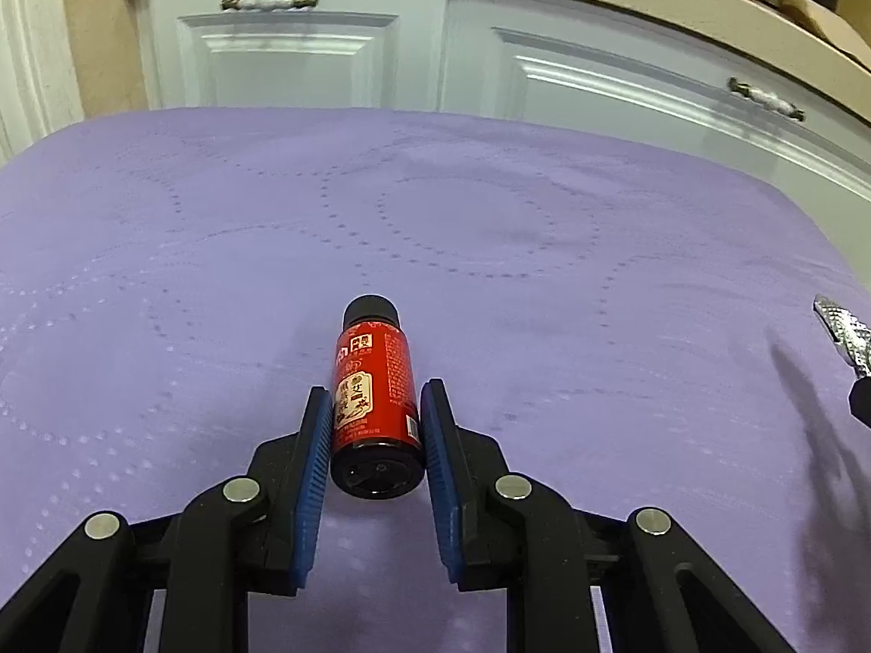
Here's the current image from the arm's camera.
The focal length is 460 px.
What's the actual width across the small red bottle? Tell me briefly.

Edge to edge, the small red bottle spans 2.2 centimeters.

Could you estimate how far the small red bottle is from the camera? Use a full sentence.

The distance from the camera to the small red bottle is 11.9 centimeters.

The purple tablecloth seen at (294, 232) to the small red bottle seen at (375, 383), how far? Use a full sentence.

distance from the purple tablecloth to the small red bottle is roughly 13.9 centimeters

